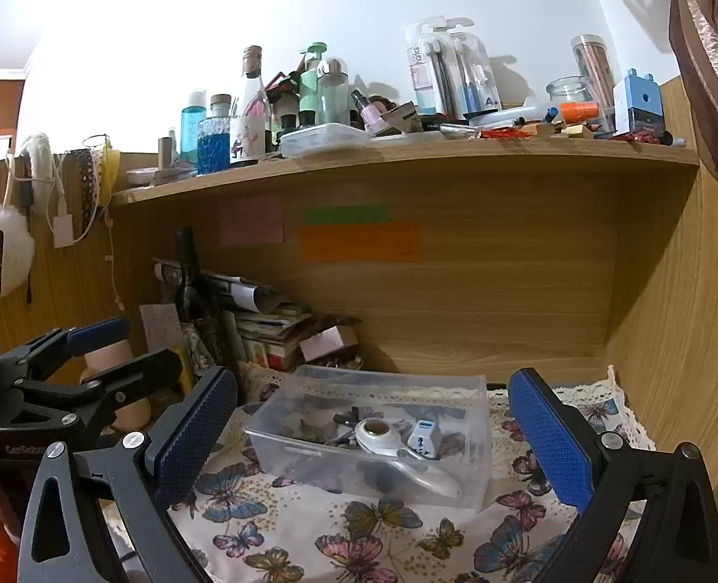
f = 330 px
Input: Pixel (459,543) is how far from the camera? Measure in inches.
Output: 8.9 inches
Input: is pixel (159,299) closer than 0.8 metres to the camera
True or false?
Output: True
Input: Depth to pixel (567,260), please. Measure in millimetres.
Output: 415 millimetres
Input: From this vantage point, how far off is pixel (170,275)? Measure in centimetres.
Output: 49.1 centimetres
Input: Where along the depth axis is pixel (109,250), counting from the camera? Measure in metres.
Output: 0.416 metres
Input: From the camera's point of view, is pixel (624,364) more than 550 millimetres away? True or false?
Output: False
